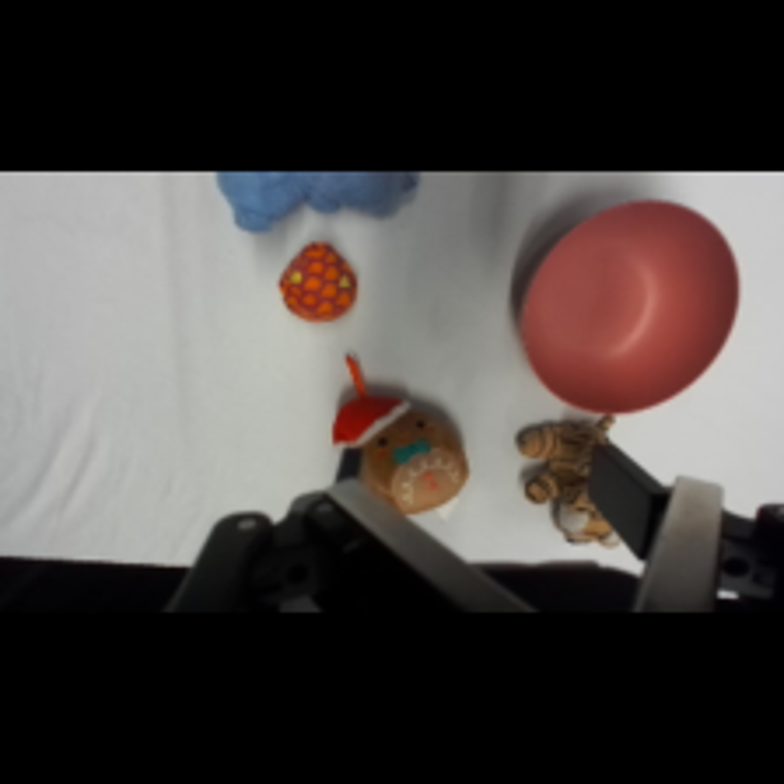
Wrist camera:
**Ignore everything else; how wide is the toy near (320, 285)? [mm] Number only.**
56

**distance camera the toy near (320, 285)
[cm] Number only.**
34.9

